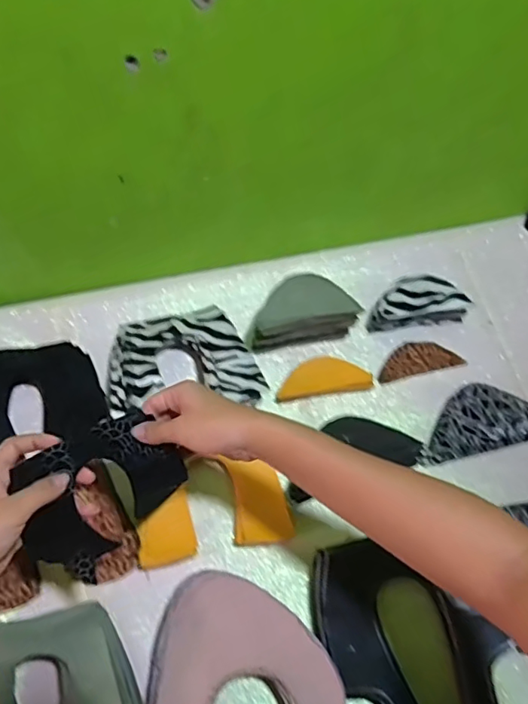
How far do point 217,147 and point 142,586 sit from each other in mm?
449

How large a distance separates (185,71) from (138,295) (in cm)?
29.6

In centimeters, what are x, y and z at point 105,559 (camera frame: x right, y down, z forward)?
(-16.0, 20.9, 53.5)

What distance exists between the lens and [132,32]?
0.46m

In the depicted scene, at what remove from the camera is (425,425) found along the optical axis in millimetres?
650

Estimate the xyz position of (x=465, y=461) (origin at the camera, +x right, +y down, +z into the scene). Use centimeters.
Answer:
(22.6, 12.6, 63.5)

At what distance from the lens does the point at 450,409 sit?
25.41 inches

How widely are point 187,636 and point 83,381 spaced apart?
304 millimetres

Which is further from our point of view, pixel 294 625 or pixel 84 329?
pixel 84 329

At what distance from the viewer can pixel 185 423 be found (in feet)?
1.47

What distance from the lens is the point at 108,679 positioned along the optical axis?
46.0 cm

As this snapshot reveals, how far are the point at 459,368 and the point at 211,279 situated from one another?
0.33 metres

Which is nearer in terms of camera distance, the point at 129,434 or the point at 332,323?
the point at 129,434

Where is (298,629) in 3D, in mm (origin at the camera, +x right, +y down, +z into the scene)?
(31, 258, 497)

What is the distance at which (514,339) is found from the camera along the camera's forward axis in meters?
0.72

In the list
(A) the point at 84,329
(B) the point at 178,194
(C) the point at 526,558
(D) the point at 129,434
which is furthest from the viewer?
(A) the point at 84,329

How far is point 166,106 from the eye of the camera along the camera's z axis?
516mm

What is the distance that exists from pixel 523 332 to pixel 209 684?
551 mm

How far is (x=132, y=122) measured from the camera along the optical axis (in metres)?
0.52

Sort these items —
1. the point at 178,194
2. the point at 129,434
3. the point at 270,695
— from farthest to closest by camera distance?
the point at 178,194, the point at 270,695, the point at 129,434

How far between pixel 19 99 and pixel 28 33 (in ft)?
0.18

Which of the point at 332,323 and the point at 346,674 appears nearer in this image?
the point at 346,674

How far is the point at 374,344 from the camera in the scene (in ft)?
2.29
